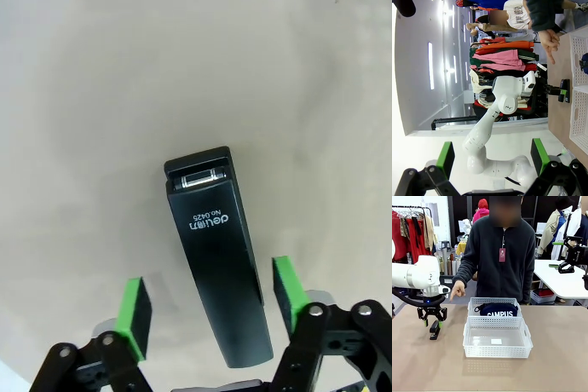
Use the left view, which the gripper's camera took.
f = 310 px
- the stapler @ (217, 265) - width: 3 cm.
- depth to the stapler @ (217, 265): 14 cm.
